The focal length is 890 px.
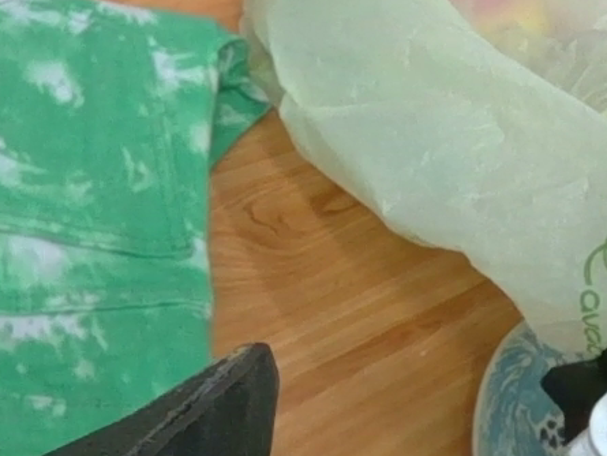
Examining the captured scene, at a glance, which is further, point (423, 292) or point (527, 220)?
point (423, 292)

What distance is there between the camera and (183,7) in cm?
59.6

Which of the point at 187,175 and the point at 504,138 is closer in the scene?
the point at 504,138

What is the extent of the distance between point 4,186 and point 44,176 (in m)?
0.02

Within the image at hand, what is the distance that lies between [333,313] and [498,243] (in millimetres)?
145

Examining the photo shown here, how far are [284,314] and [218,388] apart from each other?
38.2 cm

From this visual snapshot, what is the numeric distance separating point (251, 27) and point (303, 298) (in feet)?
0.58

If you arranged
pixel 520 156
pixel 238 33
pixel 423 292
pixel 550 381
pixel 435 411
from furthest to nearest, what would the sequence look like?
pixel 238 33, pixel 423 292, pixel 435 411, pixel 520 156, pixel 550 381

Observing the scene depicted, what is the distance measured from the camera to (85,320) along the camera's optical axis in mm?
442

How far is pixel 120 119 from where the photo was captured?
502 mm

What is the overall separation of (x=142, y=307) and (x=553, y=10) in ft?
1.09

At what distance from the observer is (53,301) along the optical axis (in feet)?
1.45

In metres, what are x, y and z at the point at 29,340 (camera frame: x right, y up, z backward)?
(-0.120, -0.051, -0.429)

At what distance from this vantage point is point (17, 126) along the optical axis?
482mm

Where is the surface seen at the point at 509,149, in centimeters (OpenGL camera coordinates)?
(9.5, 3.6, -40.1)

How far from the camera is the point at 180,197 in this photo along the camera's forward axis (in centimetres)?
49.5

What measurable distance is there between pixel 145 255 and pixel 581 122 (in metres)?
0.23

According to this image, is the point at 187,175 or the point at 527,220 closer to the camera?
the point at 527,220

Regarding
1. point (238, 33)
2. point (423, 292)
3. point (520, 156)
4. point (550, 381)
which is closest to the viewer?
point (550, 381)

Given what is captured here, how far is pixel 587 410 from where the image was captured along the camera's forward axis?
1.103 ft

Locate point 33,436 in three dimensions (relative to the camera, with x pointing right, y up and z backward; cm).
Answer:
(-11.5, -9.1, -41.3)

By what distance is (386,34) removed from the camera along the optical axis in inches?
18.08

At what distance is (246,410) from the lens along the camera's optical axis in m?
0.13
